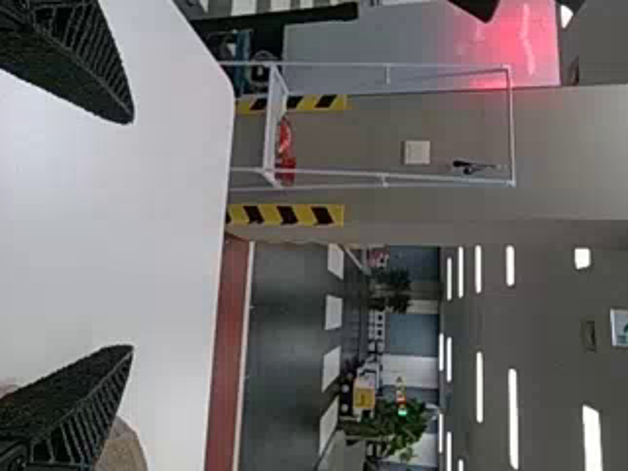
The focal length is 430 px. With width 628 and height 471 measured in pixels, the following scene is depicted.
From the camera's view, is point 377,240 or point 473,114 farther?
point 377,240

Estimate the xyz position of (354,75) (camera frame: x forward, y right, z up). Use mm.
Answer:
(2370, 223, 893)

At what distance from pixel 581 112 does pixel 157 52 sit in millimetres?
2229

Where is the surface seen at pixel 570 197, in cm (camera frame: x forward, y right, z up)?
(203.4, 121.7, 18.3)

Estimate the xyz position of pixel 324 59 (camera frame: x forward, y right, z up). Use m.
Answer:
(2.509, 0.063, 1.041)

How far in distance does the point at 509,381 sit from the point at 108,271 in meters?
6.912

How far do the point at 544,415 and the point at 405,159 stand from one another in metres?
4.103

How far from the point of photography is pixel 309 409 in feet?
18.695

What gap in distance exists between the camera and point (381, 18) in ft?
8.190

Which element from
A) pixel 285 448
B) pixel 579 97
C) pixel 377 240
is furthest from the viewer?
pixel 285 448

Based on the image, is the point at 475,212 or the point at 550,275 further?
the point at 550,275

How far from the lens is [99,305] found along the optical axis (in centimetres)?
39.4

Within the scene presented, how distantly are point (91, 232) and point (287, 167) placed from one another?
72.46 inches

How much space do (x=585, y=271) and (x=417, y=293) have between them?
410.73 inches

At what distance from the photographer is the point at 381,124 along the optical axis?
2.308 m

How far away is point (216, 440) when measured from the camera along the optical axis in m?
2.704

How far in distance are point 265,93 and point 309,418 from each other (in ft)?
15.095

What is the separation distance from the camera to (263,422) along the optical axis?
3.709 m

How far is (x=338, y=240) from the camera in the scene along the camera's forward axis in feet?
9.344

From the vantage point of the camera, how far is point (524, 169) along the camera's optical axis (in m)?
2.099

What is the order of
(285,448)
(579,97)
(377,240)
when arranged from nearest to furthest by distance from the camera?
(579,97) → (377,240) → (285,448)

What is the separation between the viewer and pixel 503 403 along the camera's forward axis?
6572 mm

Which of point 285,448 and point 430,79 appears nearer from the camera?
point 430,79
